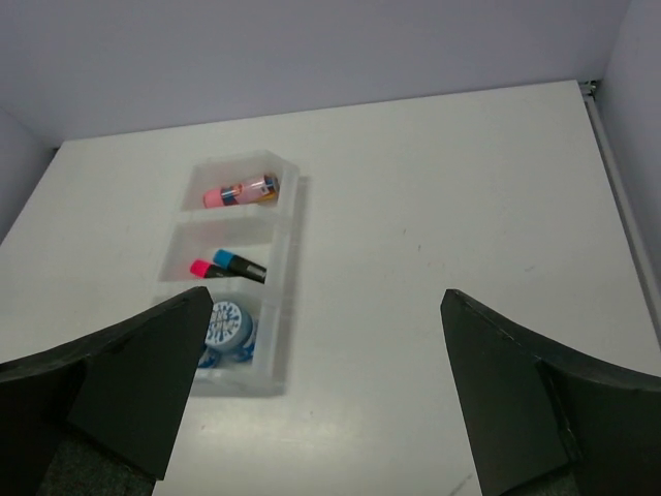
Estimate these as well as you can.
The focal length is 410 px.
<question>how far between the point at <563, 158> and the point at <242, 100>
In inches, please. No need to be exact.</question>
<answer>23</answer>
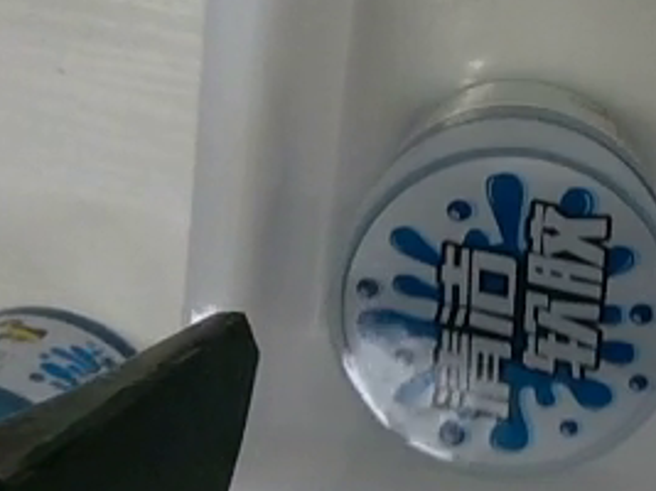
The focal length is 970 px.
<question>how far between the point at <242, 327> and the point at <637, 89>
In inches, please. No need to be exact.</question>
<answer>5</answer>
